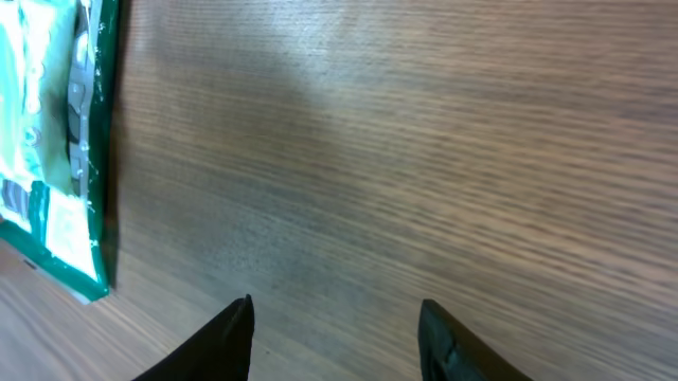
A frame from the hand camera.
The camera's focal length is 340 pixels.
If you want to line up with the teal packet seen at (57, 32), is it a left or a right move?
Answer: Left
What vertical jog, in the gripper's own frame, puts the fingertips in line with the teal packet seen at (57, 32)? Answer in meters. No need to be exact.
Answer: 0.07 m up
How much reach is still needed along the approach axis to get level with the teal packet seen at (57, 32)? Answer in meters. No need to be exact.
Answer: 0.14 m
